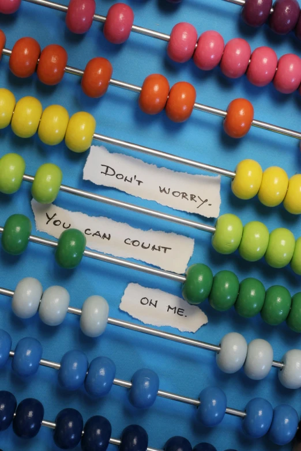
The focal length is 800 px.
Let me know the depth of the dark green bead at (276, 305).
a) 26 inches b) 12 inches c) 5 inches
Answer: b) 12 inches
